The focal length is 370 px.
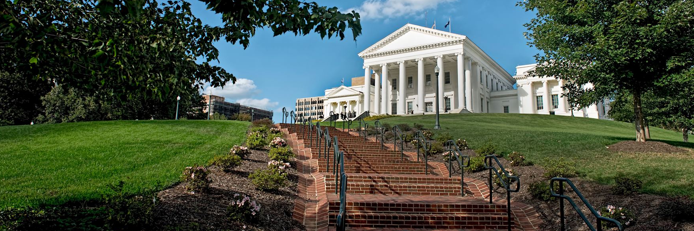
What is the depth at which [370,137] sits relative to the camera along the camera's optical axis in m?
15.2

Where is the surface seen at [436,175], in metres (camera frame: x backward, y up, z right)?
(-9.47, -1.55, 2.31)

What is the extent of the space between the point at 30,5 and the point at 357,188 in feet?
20.1

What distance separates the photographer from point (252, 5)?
381 centimetres

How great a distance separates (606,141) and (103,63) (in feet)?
49.9

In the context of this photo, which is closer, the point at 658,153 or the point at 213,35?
the point at 213,35

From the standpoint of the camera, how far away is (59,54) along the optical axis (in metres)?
4.50

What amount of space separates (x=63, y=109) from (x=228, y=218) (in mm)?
36817

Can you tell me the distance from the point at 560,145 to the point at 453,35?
1458 inches

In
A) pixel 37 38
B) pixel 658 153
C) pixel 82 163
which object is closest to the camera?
pixel 37 38

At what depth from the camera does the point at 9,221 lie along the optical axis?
152 inches

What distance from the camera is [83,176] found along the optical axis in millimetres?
7196

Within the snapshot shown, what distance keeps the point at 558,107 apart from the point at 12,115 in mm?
65496

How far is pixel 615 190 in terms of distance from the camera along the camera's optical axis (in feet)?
23.1

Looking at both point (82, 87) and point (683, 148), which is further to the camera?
point (683, 148)

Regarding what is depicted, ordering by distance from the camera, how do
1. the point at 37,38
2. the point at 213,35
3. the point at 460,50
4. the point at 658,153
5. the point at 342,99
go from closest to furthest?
the point at 37,38, the point at 213,35, the point at 658,153, the point at 460,50, the point at 342,99

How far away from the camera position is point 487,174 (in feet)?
30.7

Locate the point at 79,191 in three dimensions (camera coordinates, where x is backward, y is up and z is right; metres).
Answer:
(-6.08, -1.24, -4.34)

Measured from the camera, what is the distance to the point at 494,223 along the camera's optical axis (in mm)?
6283

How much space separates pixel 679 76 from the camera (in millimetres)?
10809

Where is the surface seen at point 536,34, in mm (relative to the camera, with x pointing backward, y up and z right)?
(-14166, 3129, 7312)

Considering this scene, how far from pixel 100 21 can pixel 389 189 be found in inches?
233

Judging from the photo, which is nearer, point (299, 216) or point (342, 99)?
point (299, 216)
